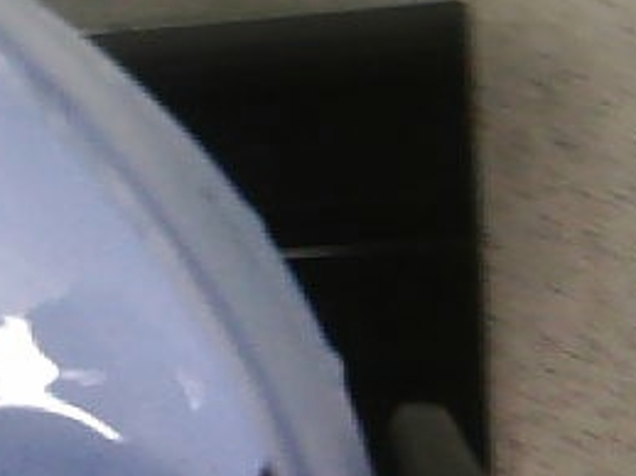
Pixel (87,472) has a depth from the camera of 16.1 cm.
The range from the camera to pixel (379,327) is 38.5 cm.
Taking depth into account, pixel (566,92) and pixel (406,197) are 6.4 cm apart.
Between pixel (232,241) and pixel (362,177), the lens is nearest to pixel (232,241).
Of pixel (406,197) and pixel (114,445), the one with the larger depth is pixel (406,197).
